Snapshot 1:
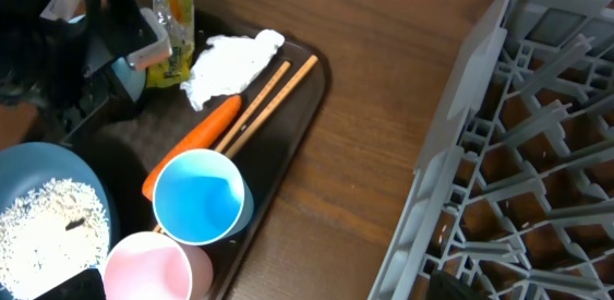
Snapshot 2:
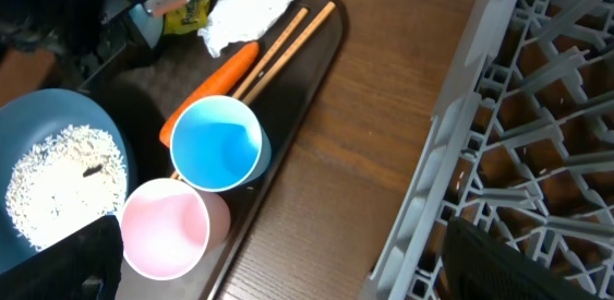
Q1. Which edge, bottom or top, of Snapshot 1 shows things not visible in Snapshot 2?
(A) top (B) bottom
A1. (A)

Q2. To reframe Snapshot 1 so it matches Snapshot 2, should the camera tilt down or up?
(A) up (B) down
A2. (B)

